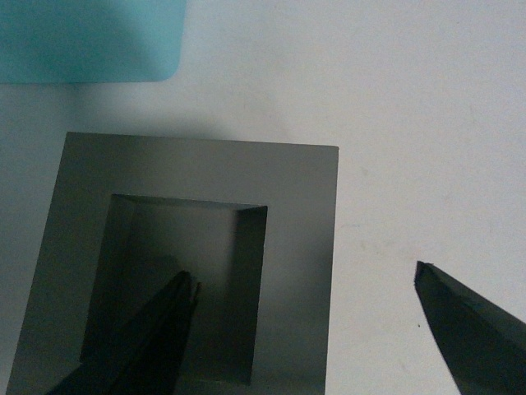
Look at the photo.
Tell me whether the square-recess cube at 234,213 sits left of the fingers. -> yes
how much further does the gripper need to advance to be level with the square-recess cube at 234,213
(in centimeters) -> 1.7
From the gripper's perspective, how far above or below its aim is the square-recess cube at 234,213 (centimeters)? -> up 1.1
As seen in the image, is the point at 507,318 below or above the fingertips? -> below
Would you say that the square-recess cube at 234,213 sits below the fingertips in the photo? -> no
